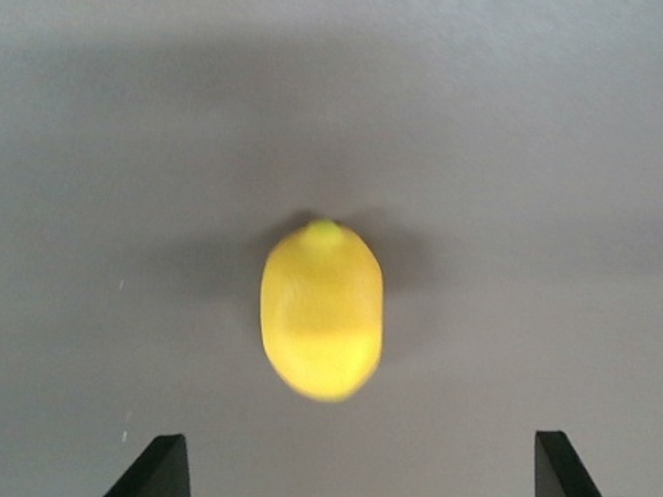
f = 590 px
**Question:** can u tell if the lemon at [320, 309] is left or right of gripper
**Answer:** left

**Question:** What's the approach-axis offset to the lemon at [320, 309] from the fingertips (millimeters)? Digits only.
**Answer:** 100

